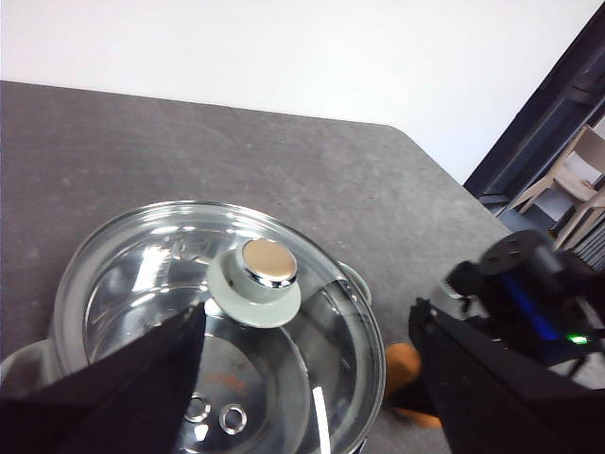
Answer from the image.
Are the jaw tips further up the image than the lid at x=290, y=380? Yes.
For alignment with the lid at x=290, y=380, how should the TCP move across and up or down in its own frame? Left: 1.8 cm, down: 21.1 cm.
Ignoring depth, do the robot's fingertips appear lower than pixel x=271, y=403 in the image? No.
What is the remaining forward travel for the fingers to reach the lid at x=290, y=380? Around 22.1 cm.
